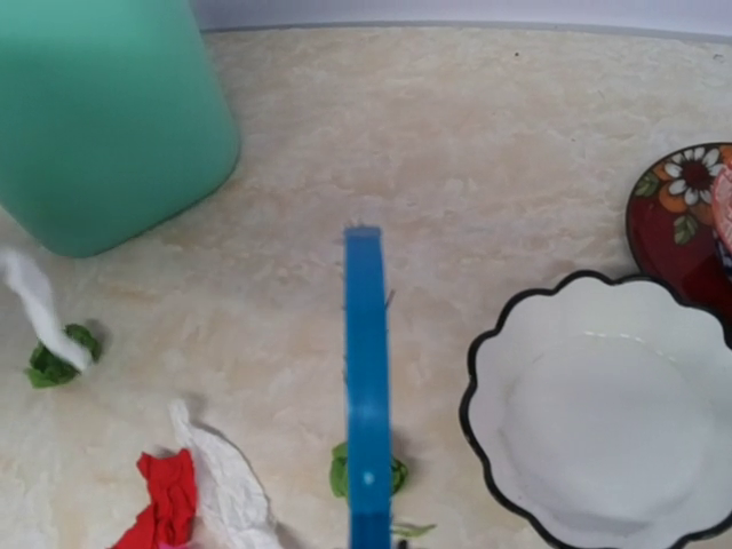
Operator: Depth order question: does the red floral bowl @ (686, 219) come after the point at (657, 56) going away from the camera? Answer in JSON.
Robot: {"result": false}
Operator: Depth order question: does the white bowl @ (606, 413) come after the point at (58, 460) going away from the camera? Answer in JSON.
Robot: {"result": false}
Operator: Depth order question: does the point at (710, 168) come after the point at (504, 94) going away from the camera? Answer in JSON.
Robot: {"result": false}
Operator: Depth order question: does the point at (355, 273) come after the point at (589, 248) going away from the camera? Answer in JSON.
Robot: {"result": false}
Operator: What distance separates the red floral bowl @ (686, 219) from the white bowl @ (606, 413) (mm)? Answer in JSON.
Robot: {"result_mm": 144}
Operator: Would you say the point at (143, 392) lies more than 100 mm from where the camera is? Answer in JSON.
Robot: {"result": true}
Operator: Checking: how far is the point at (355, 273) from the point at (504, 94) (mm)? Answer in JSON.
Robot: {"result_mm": 376}
